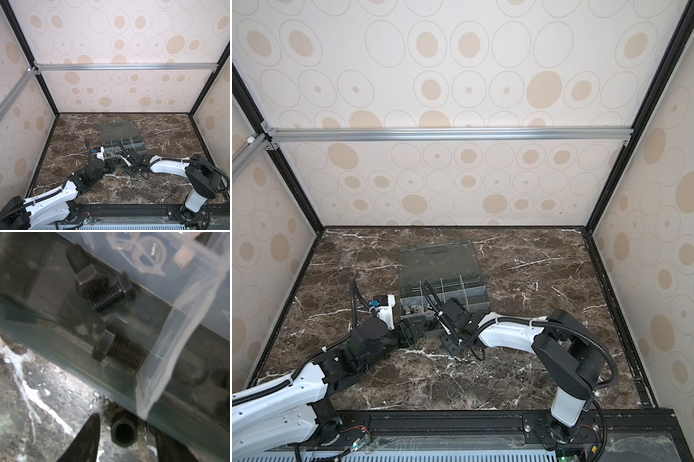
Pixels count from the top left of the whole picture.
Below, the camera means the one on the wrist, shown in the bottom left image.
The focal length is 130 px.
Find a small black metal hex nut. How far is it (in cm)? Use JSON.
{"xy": [124, 432], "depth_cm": 10.2}
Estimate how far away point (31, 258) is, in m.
0.104
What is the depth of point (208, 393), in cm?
10.5
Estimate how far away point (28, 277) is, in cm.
10.5
